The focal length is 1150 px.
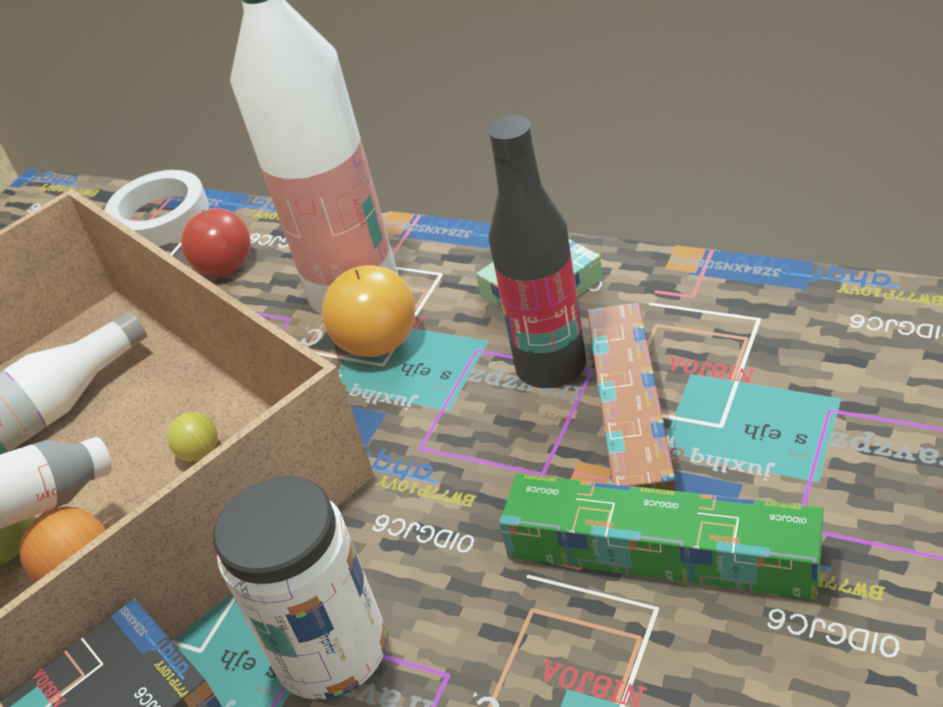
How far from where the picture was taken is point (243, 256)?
1112 mm

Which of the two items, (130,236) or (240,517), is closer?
(240,517)

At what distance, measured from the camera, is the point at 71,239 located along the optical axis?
1081 millimetres

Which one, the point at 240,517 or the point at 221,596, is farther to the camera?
the point at 221,596

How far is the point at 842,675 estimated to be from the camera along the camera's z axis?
71.6 cm

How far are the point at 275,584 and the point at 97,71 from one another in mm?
3192

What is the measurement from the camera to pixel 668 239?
8.110 feet

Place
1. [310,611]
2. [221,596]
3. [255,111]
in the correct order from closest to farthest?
1. [310,611]
2. [221,596]
3. [255,111]

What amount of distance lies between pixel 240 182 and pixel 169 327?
6.321ft

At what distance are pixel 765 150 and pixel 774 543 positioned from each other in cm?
204.4

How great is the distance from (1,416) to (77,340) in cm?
15.0

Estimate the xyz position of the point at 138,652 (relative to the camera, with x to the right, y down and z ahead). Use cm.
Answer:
(-21.3, 19.2, 74.0)

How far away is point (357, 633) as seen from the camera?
737 mm

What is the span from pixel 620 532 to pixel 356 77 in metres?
2.64

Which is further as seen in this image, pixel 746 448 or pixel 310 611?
pixel 746 448

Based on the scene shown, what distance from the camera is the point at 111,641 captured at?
0.75 metres

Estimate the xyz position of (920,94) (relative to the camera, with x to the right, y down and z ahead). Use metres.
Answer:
(1.050, -0.606, 2.698)

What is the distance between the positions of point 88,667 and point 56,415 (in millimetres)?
314

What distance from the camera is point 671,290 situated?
3.289ft

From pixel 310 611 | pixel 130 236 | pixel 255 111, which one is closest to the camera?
pixel 310 611

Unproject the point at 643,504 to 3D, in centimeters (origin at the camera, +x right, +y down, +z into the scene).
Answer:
(11.8, 10.3, 78.7)

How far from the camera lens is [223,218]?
1100mm

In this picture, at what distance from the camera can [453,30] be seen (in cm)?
332.9
